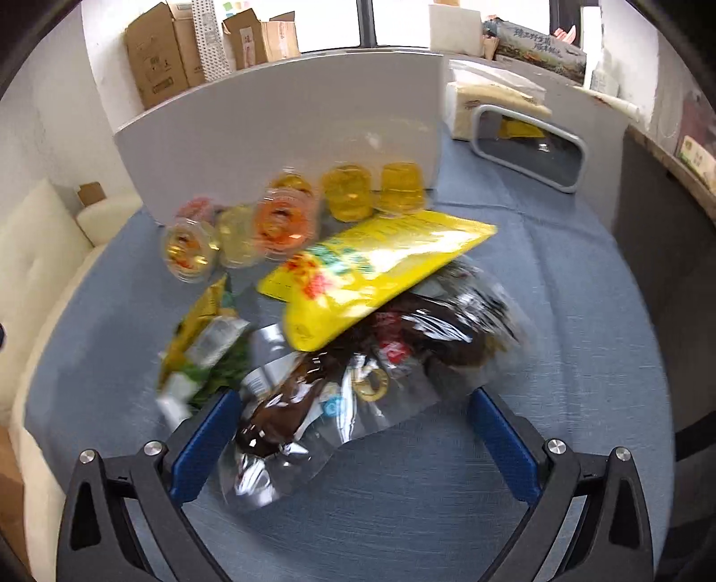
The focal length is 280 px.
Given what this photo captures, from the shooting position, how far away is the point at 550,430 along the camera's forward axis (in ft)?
0.31

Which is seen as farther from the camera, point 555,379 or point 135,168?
point 135,168

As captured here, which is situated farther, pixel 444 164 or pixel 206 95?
pixel 444 164

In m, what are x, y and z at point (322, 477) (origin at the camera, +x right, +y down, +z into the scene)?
(-0.012, 0.069, 0.098)

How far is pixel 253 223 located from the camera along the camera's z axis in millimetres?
160

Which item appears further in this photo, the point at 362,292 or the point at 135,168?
the point at 135,168

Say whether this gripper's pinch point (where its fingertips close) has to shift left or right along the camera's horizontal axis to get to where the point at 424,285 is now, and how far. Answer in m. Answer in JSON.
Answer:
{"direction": "right", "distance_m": 0.033}

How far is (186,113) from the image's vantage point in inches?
5.61

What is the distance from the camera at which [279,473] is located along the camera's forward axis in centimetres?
9.8

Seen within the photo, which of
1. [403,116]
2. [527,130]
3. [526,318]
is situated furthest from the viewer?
[527,130]

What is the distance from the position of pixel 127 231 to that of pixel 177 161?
14.6 cm

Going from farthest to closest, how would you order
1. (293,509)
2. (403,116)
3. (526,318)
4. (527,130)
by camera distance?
1. (527,130)
2. (403,116)
3. (526,318)
4. (293,509)

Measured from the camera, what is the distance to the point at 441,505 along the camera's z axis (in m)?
0.09

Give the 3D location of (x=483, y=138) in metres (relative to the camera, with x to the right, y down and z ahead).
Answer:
(0.149, -0.194, 0.242)

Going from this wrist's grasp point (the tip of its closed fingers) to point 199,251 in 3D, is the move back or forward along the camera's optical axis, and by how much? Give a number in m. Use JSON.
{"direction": "forward", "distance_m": 0.031}

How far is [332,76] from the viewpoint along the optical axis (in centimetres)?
13.6

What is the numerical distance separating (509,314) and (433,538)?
0.11 meters

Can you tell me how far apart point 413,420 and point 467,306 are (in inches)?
2.23

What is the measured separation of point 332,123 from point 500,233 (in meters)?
0.15

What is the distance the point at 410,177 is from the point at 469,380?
0.15 metres

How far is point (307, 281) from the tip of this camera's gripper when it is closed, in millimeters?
55

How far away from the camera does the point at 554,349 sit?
11.9 cm

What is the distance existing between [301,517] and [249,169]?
0.774 ft

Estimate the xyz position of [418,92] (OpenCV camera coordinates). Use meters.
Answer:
(0.046, -0.153, 0.144)

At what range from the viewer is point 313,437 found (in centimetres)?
10.3

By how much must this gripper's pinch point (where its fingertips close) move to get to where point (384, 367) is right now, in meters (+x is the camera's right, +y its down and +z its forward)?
(0.012, -0.013, -0.019)

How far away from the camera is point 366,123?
167 mm
